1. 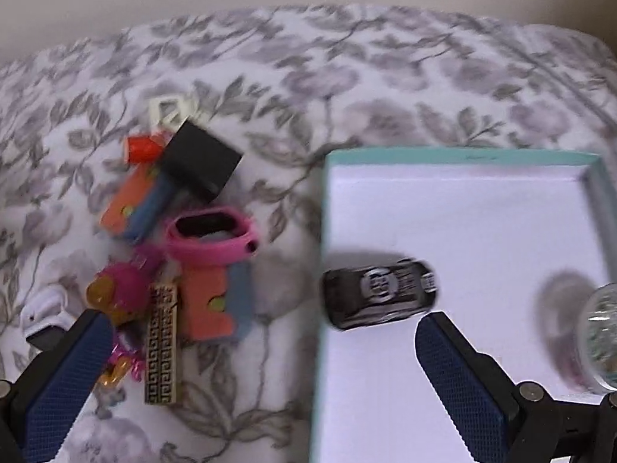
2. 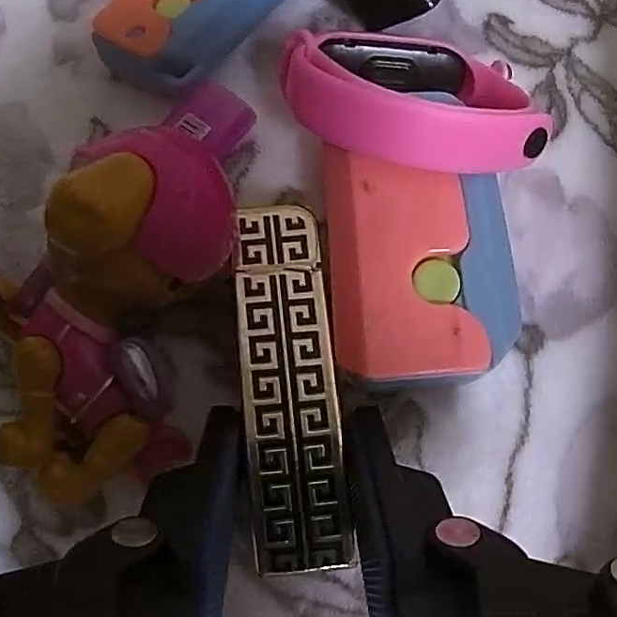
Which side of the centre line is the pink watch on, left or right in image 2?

Right

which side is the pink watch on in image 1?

Left

